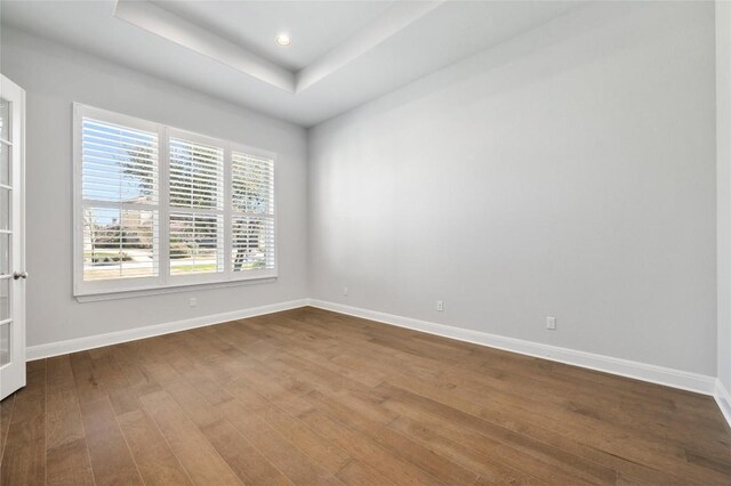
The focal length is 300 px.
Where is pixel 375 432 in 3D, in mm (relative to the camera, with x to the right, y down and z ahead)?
(57, 1114, 1779)

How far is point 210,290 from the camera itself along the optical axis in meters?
4.20

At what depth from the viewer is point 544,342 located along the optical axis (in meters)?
2.90

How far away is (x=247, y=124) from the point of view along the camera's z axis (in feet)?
15.1

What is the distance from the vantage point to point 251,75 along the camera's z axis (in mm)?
3697

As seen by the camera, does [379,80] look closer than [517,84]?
No

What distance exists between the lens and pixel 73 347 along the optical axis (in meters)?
3.10

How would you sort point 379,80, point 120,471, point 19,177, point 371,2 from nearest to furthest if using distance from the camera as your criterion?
point 120,471 → point 19,177 → point 371,2 → point 379,80

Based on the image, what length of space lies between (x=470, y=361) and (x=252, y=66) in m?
4.12

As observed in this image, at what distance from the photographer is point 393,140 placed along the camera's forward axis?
163 inches

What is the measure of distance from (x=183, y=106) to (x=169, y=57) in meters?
0.72

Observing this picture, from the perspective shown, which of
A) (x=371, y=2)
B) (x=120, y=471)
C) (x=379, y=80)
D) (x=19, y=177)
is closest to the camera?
(x=120, y=471)

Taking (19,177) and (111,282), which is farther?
(111,282)

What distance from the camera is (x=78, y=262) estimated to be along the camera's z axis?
10.3 feet

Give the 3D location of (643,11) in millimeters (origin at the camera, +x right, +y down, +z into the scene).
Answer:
(2210, -1838, 2414)

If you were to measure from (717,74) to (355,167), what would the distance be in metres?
3.65

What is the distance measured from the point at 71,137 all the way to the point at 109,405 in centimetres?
276

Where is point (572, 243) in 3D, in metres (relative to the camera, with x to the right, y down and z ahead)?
(1.88, 0.01, 2.75)

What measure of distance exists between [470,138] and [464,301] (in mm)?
1841

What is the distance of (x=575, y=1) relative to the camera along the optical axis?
8.60 ft

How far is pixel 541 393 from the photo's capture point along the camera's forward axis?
224 centimetres

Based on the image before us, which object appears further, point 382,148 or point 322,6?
point 382,148

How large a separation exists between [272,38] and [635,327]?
453 centimetres
